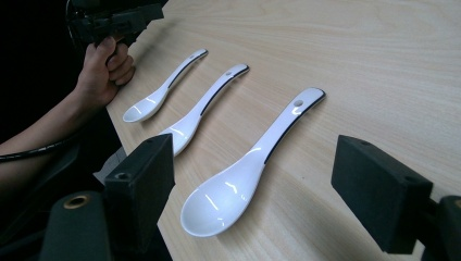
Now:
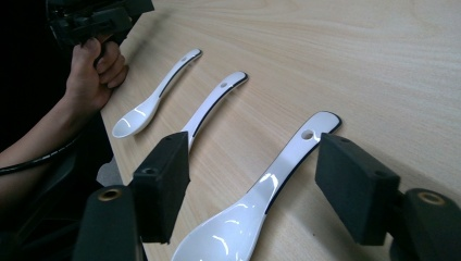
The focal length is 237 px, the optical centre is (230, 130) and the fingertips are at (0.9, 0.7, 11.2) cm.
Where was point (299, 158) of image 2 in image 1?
[290, 122]
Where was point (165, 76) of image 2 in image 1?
[174, 71]
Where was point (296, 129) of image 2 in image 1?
[288, 102]
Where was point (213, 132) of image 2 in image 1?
[218, 112]
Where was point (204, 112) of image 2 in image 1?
[210, 97]
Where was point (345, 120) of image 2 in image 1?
[328, 93]
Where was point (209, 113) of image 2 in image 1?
[214, 98]
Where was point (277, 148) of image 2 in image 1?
[273, 118]
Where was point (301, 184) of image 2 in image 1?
[292, 142]
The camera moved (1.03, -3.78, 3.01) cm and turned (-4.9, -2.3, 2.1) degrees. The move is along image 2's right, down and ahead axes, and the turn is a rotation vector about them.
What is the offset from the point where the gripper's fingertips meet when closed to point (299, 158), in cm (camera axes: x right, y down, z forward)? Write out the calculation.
Same point in image 1: (290, 122)
Lens distortion: small
Without the rotation = (290, 122) rotated by (4.9, 2.3, -2.1) degrees = (300, 99)
Shift in y = 99 − 158 = -59 px
Pixels from centre = 99 − 130 = -31 px
Depth = (focal length × move down − pixels from centre × move ahead) ÷ shift = (237 × (-3.78) − (-31) × 3.01) ÷ (-59) = (-895.86 − (-93.31)) ÷ (-59) = -802.55 ÷ (-59) = 13.6 cm
Right of the camera = (x − centre x) × depth ÷ focal length = (299 − 230) × 13.6 ÷ 237 = 4.0 cm
Down from the camera = (y − centre y) × depth ÷ focal length = (158 − 130) × 13.6 ÷ 237 = 1.6 cm
From the fingertips = (right, down, depth) − fingertips = (4.0, 1.6, 13.6) − (0.9, 0.7, 11.2) = (3.1, 0.9, 2.4) cm
Between the fingers? no
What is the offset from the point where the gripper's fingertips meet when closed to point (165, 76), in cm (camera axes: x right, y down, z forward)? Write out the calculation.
Same point in image 1: (174, 71)
Lens distortion: small
Without the rotation = (174, 71) rotated by (4.9, 2.3, -2.1) degrees = (180, 52)
Shift in y = 52 − 76 = -24 px
Pixels from centre = 52 − 130 = -78 px
Depth = (focal length × move down − pixels from centre × move ahead) ÷ shift = (237 × (-3.78) − (-78) × 3.01) ÷ (-24) = (-895.86 − (-234.78)) ÷ (-24) = -661.08 ÷ (-24) = 27.5 cm
Right of the camera = (x − centre x) × depth ÷ focal length = (165 − 230) × 27.5 ÷ 237 = -7.5 cm
Down from the camera = (y − centre y) × depth ÷ focal length = (76 − 130) × 27.5 ÷ 237 = -6.3 cm
From the fingertips = (right, down, depth) − fingertips = (-7.5, -6.3, 27.5) − (0.9, 0.7, 11.2) = (-8.4, -7.0, 16.3) cm
Between the fingers? no
